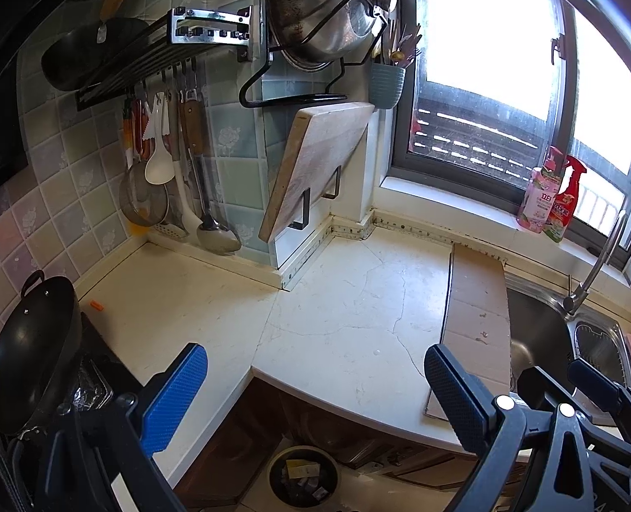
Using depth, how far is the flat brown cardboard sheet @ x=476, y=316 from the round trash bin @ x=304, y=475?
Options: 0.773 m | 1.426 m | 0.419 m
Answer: 0.773 m
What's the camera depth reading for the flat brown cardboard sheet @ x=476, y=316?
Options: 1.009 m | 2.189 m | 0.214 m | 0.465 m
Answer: 0.465 m
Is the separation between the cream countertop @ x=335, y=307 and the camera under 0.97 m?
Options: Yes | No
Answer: Yes
